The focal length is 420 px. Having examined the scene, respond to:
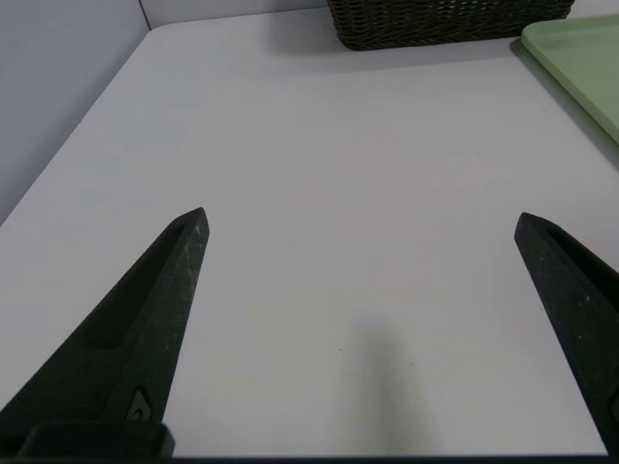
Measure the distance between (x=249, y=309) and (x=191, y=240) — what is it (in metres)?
0.115

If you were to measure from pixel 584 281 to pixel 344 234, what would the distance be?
16.5 centimetres

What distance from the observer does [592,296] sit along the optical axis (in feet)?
0.278

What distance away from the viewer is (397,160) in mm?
294

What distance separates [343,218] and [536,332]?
4.87 inches

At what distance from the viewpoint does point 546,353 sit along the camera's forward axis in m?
0.179

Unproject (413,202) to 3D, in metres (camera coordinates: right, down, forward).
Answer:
(0.066, -0.019, 0.261)

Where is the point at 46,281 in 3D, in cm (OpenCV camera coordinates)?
(-15.5, 3.0, 25.1)

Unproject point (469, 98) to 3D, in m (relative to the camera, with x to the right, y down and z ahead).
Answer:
(0.136, -0.113, 0.345)

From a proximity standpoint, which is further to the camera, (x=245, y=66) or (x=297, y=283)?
(x=245, y=66)

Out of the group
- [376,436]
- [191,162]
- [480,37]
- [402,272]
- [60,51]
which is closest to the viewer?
[376,436]

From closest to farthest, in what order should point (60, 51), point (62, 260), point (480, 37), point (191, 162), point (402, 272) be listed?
1. point (402, 272)
2. point (62, 260)
3. point (191, 162)
4. point (60, 51)
5. point (480, 37)

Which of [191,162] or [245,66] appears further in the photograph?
[245,66]

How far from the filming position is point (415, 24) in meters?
0.411

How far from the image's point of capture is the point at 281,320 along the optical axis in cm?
21.1

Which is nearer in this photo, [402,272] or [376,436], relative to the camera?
[376,436]

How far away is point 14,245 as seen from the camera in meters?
0.279

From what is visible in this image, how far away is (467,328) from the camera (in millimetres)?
193

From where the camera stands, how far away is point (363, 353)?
0.630 ft

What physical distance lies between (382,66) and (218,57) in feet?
0.614

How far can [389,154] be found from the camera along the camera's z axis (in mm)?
300

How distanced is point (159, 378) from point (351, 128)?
0.278 m

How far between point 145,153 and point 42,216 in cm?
8.8
